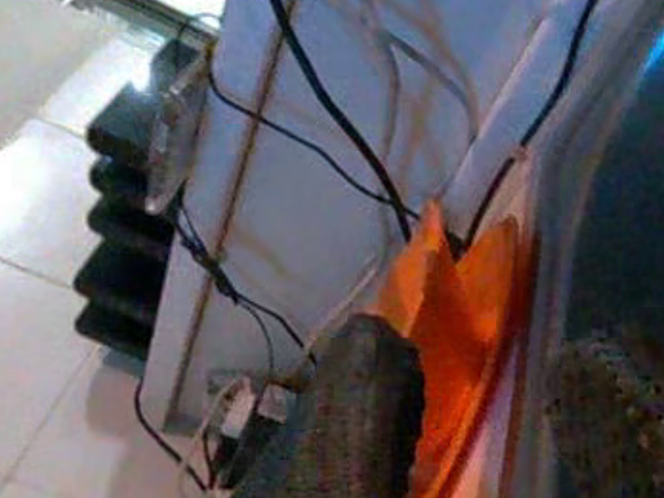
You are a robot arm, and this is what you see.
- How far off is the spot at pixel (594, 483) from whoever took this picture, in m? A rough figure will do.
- about 0.08 m
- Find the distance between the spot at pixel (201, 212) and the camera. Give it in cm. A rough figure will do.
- about 65 cm
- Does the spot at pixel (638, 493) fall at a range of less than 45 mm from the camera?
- no
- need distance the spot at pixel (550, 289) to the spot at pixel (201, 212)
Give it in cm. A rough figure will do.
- about 36 cm
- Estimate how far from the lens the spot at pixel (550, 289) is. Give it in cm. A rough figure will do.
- about 37 cm
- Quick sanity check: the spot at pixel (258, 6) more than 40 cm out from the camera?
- yes
